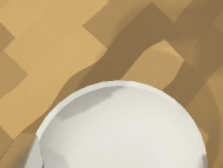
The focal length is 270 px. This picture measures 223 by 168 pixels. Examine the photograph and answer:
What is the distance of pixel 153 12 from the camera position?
0.624 ft

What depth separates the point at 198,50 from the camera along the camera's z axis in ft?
0.631

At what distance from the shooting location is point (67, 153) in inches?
6.03

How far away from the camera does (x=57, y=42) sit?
170mm

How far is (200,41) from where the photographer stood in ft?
0.638

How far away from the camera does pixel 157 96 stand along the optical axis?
0.513ft
